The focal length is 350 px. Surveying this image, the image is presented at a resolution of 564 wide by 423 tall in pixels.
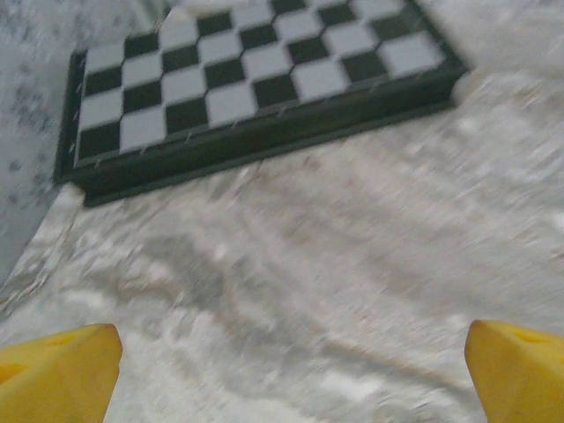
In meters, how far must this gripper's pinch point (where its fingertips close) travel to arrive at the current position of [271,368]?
0.155

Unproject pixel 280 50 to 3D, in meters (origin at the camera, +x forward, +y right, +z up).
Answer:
(0.320, -0.005, 0.150)

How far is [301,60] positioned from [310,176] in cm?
10.7

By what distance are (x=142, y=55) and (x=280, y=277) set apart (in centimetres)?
26.6

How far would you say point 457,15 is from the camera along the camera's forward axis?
376 mm

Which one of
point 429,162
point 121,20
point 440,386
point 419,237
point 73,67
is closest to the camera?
point 440,386

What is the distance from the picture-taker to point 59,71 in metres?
0.374

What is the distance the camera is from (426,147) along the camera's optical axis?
29.6cm

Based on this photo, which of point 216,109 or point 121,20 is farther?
point 121,20

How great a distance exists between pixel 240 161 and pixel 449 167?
0.178m

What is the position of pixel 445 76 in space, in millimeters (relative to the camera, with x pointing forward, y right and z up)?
(280, 130, 111)

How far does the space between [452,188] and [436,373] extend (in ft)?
0.457

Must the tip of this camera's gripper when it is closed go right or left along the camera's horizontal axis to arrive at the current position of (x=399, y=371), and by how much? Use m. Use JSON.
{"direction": "right", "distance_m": 0.071}

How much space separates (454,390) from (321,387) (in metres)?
0.081

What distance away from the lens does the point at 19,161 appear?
34.6cm

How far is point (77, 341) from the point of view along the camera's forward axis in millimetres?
78

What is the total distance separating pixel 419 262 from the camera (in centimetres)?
25.0

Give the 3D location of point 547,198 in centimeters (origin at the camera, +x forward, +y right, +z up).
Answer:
(25.9, 19.8, 1.0)

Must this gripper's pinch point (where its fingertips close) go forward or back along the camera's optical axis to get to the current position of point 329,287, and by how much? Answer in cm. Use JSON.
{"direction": "forward", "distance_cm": 15.8}

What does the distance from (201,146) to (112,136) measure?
8.2 centimetres

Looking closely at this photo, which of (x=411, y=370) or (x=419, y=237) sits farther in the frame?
(x=419, y=237)

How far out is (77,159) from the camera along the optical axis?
0.955ft

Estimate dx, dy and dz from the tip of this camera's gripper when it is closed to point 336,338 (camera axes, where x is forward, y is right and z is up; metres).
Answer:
(0.141, 0.033, -0.051)

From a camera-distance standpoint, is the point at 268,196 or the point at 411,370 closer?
the point at 411,370

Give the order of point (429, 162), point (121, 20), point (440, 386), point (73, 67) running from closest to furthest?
point (440, 386) < point (429, 162) < point (73, 67) < point (121, 20)

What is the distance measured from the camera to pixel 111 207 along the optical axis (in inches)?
12.37

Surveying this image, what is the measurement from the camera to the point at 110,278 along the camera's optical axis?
280 millimetres
